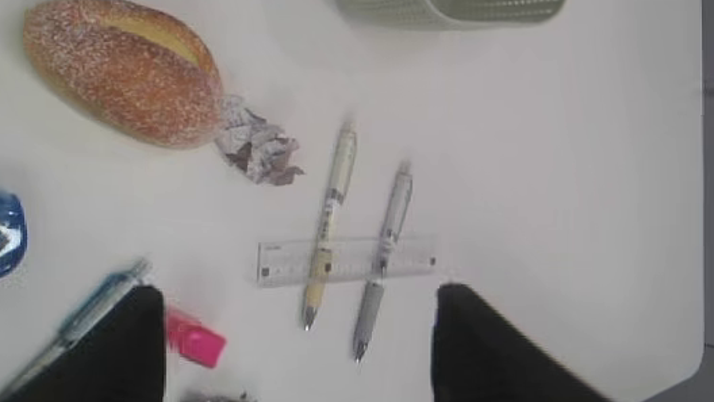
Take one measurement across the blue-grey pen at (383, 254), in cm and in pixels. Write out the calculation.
Physical size ≈ 14.5 cm
Endpoints: (355, 358), (409, 165)
Size in pixels = √((409 - 355)² + (358 - 165)²) = 200 px
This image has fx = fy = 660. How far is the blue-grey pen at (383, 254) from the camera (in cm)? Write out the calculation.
Depth = focal length · physical size / size in pixels = 660 · 14.5 / 200 = 47.9 cm
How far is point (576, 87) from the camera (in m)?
0.608
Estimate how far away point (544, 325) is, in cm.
59.3
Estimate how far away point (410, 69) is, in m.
0.498
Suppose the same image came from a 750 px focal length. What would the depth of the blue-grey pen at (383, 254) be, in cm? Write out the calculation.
Depth = focal length · physical size / size in pixels = 750 · 14.5 / 200 = 54.4 cm
